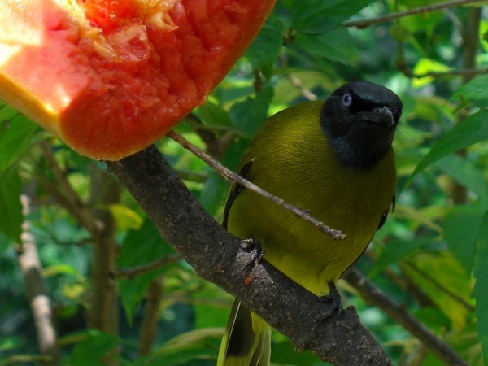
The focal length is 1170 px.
Operator: Along whichever side is longest, how long is the thin twig seen at x=254, y=187?
Robot: 2.7 inches
Operator: Of the two, the green leaf seen at x=137, y=256 and the thin twig seen at x=254, y=187, which is closest to the camera?
Robot: the thin twig
